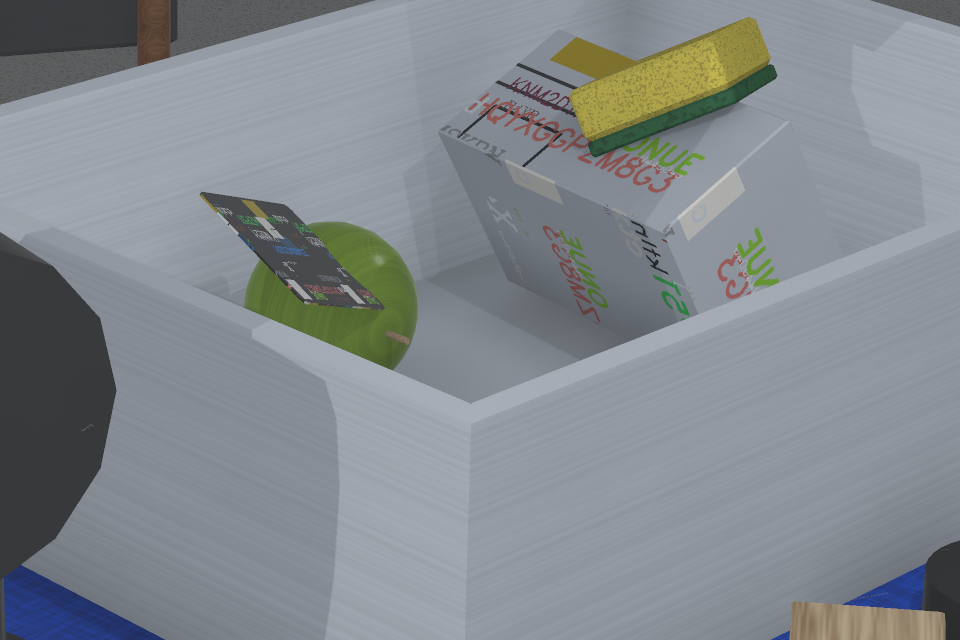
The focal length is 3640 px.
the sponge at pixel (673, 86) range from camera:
4.3 ft
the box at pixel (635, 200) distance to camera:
4.3 ft
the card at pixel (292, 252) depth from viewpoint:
4.1 ft
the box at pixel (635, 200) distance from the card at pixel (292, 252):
0.4 ft
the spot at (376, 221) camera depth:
4.7 ft
